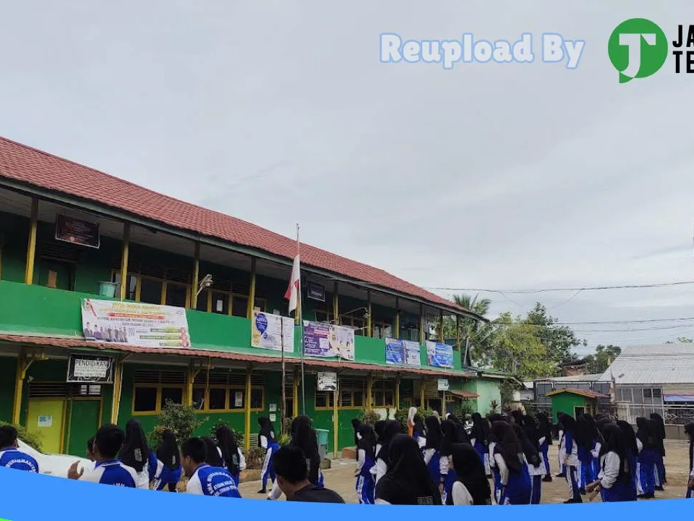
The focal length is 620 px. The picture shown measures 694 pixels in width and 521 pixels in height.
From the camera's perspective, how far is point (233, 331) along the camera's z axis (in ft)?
43.9

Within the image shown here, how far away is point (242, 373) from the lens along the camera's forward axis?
15.6 metres

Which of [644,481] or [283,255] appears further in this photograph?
[283,255]

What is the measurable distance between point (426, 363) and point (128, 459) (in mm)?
15592

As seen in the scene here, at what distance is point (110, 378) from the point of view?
430 inches

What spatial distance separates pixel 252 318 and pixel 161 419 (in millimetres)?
3336

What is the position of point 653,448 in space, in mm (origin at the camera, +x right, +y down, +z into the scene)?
(5088, 3114, 10472)

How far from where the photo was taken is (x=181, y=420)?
1135cm

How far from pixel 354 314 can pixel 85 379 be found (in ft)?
39.1

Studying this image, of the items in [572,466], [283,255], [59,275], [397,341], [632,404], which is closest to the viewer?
[572,466]

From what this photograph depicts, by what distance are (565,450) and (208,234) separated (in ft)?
25.1

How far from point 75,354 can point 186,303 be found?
14.4 ft

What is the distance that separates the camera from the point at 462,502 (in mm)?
4141

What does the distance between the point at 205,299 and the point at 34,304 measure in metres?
5.75

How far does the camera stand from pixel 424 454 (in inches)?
324

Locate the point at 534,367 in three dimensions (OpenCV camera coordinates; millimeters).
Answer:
(10351, 5934, 34702)

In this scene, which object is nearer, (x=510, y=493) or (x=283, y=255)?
(x=510, y=493)

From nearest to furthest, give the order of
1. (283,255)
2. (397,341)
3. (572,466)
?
(572,466)
(283,255)
(397,341)

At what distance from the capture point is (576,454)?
32.6ft

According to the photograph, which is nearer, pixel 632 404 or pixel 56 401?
pixel 56 401

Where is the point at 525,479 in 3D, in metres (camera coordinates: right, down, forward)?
(1.82, 2.23, 6.41)

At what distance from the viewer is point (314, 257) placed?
19.4 metres

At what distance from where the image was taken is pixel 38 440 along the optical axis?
32.5 feet
